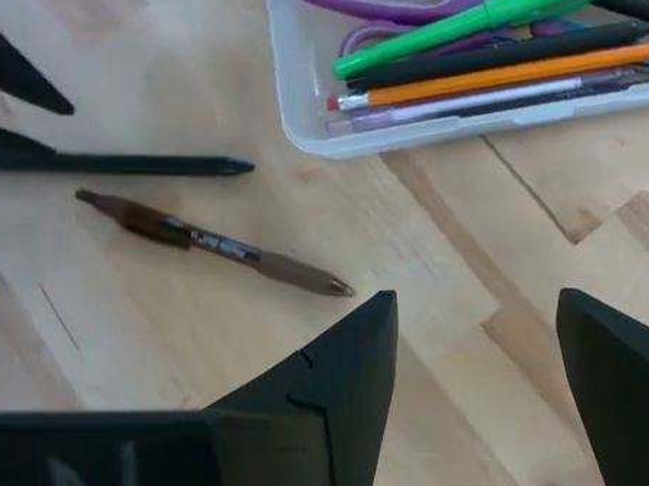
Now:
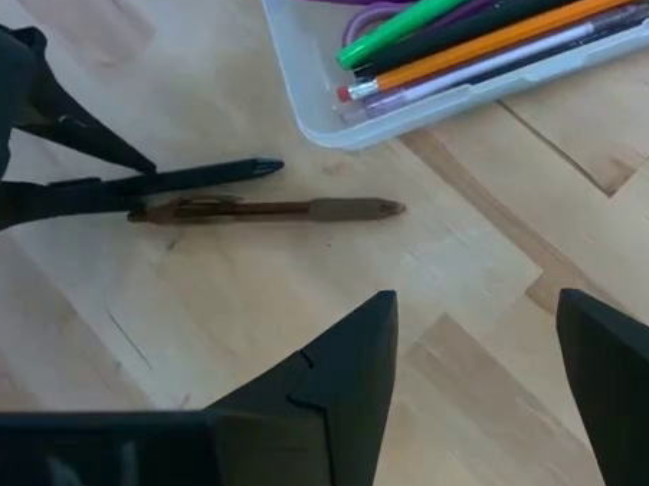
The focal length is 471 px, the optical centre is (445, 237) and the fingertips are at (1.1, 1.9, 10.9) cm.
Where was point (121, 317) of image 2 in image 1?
[55, 294]
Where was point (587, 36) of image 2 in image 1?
[575, 90]
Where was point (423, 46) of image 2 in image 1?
[418, 71]
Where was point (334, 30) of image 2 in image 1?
[333, 39]
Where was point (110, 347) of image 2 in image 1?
[36, 324]
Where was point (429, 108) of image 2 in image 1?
[416, 132]
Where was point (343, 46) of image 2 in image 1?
[339, 56]
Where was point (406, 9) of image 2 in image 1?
[408, 32]
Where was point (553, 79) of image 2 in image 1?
[537, 125]
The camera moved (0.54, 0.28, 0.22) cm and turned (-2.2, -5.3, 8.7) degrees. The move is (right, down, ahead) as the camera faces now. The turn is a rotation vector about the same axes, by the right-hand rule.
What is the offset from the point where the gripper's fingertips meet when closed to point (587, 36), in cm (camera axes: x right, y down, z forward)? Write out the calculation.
In image 1: (575, 90)
Lens distortion: small, but the parallax is too slight for a reliable depth
Estimated depth: about 21.3 cm
Right of the camera = (x - centre x) * depth / focal length = (587 - 445) * 21.3 / 471 = 6.4 cm
Down from the camera = (y - centre y) * depth / focal length = (36 - 237) * 21.3 / 471 = -9.1 cm
Offset = (right, down, depth) - fingertips = (6.4, -9.1, 21.3) - (1.1, 1.9, 10.9) = (5.3, -11.0, 10.4) cm
Between the fingers? no
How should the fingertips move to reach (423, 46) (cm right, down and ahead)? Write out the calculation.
In image 1: (418, 71)
Lens distortion: small, but the parallax is too slight for a reliable depth
Estimated depth: about 21.4 cm
Right of the camera = (x - centre x) * depth / focal length = (423 - 445) * 21.4 / 471 = -1.0 cm
Down from the camera = (y - centre y) * depth / focal length = (46 - 237) * 21.4 / 471 = -8.7 cm
Offset = (right, down, depth) - fingertips = (-1.0, -8.7, 21.4) - (1.1, 1.9, 10.9) = (-2.1, -10.6, 10.5) cm
Between the fingers? no
